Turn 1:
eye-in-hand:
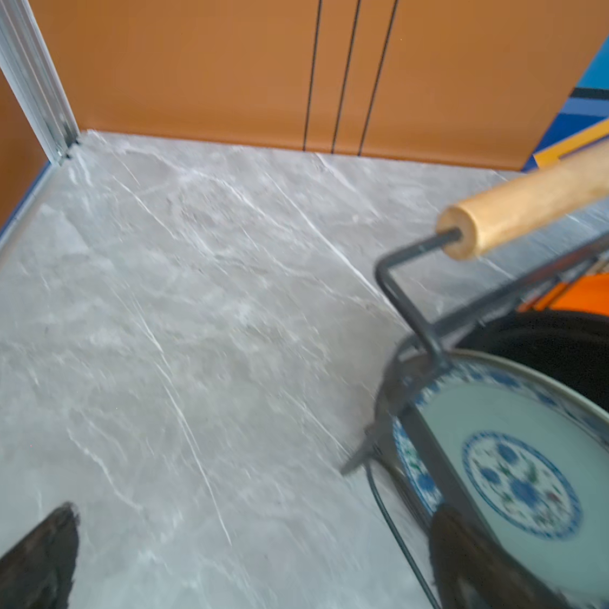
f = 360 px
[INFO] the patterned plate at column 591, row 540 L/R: right
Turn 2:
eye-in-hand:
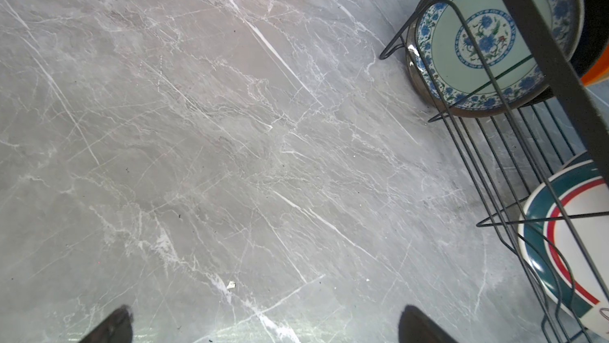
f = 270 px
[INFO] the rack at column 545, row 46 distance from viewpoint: 19.5cm
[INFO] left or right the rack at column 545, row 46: right
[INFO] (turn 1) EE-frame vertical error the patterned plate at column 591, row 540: 6.6cm down
